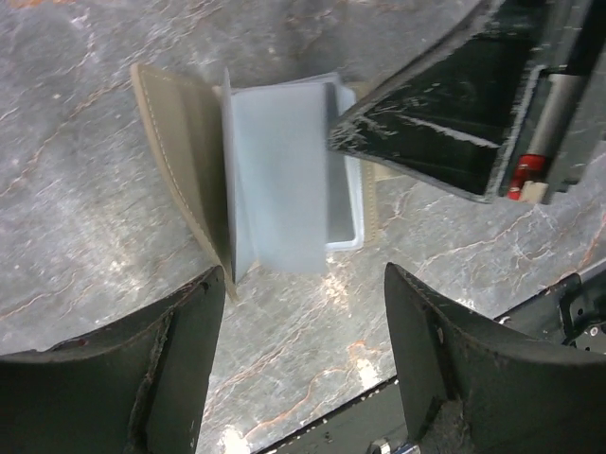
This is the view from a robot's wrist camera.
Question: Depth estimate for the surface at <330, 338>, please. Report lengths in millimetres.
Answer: That's 257 millimetres.

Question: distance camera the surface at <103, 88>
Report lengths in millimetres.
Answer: Roughly 192 millimetres.

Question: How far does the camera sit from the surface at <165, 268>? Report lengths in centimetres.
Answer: Close to 21.7 centimetres.

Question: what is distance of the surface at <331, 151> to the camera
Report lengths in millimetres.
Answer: 191 millimetres, roughly.

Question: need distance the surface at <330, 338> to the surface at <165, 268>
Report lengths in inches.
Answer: Around 4.7 inches.

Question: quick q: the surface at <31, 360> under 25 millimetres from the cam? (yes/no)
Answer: no

